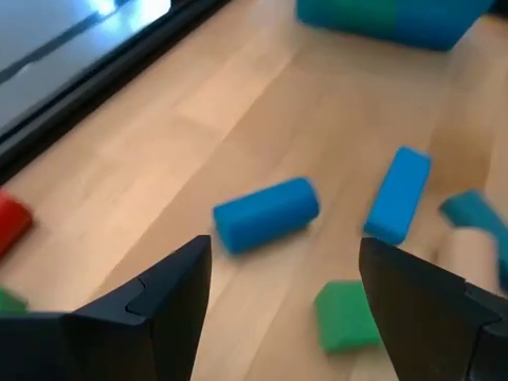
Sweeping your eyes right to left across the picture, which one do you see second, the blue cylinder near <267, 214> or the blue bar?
the blue cylinder
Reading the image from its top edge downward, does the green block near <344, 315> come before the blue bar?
no
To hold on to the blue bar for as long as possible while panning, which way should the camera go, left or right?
right
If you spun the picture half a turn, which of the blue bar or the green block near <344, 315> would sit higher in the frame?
the green block
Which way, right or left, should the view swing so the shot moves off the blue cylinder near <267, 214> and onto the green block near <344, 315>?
right
